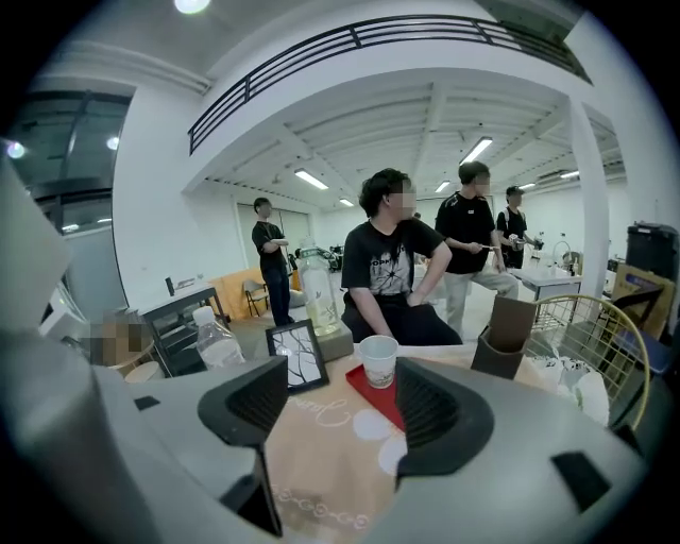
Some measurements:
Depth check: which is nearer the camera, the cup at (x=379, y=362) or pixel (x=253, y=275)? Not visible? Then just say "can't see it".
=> The cup at (x=379, y=362).
